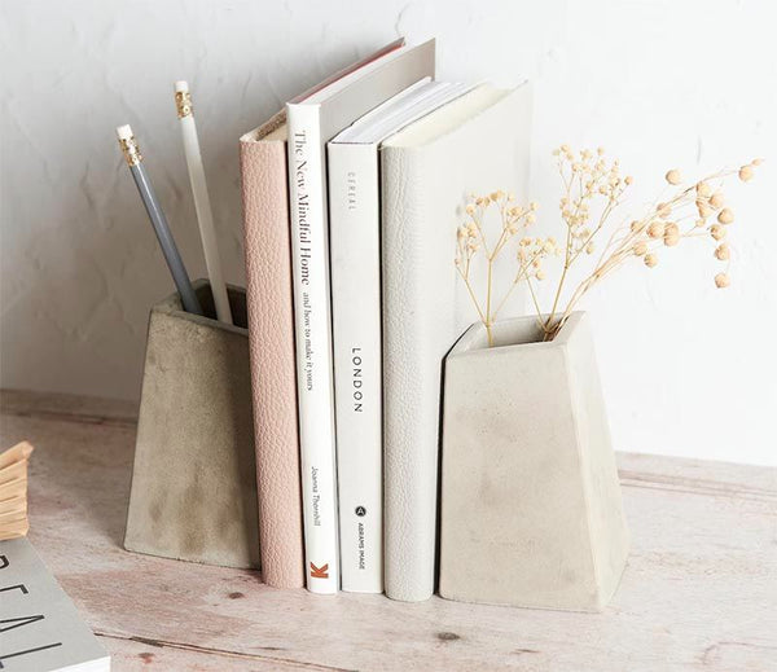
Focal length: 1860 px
Along whichever side is longest, how long is the white book located at (x=317, y=289) (inches)?
Answer: approximately 9.2 inches
Need to know how long the pink book located at (x=271, y=354) is before moving on. [inches]
Answer: approximately 8.1 inches
I need the width of the light gray concrete bookend located at (x=530, y=473). [inches]
Answer: approximately 3.1 inches
Give me the width of the gray pencil, please. [inches]
Answer: approximately 0.3 inches
What's the distance to the white book located at (x=317, y=289) from the camera position (inches)?
Answer: approximately 32.3 inches
What is the distance between the leather textured book cover located at (x=431, y=302) and the light gray concrete bookend located at (x=530, y=473), measured point to point (inches)?
Answer: approximately 3.5 inches
